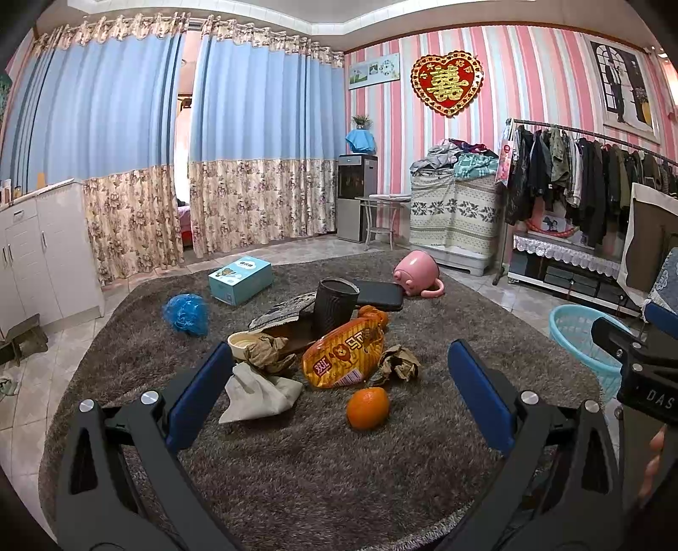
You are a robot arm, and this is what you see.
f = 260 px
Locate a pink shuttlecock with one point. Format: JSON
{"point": null}
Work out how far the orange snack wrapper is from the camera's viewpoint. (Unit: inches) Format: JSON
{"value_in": 11.1}
